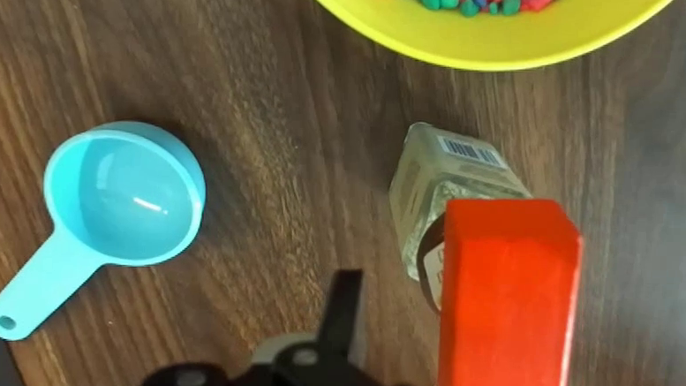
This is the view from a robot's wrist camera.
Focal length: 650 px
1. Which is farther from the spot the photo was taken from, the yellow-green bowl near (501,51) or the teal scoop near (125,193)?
The teal scoop
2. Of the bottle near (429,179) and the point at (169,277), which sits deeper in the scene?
The point at (169,277)
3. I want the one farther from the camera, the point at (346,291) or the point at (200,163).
The point at (200,163)
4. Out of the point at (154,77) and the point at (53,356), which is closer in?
The point at (154,77)
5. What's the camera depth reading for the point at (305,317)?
335 mm
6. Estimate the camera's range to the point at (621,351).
349 mm
